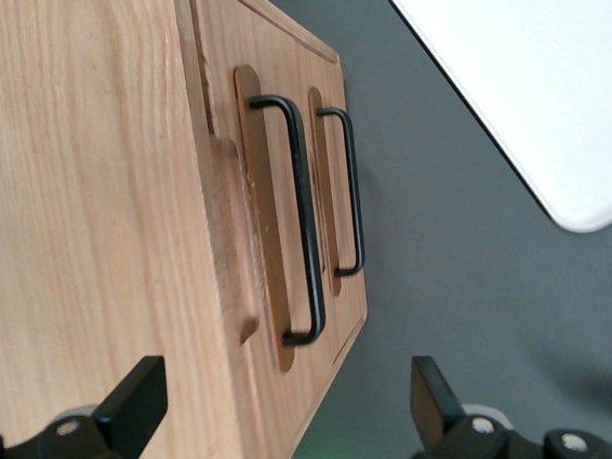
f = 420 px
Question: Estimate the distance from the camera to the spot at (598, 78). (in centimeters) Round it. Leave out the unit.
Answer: 43

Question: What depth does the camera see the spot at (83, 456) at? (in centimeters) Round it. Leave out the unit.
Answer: 9

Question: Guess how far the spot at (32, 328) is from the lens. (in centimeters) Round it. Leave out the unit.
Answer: 30

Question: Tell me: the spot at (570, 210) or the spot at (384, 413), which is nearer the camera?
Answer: spot at (570, 210)

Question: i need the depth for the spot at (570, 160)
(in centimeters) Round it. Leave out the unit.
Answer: 45

